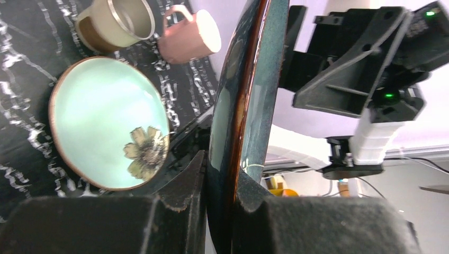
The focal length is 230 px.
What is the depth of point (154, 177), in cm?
40.9
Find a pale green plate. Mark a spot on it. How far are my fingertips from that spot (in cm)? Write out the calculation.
Where the fingertips would meet: at (216, 156), depth ≈ 14.9 cm
Pale green plate: at (109, 121), depth ≈ 33.3 cm
Ahead = object depth − fingertip depth = 33.3 − 14.9 = 18.4 cm
Right of the fingertips ≈ -15.9 cm
Down from the fingertips ≈ -2.9 cm
Distance = √(ahead² + right² + down²) = √(18.4² + (-15.9)² + (-2.9)²) = 24.5 cm
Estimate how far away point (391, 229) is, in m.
0.031
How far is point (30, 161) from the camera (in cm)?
24.9
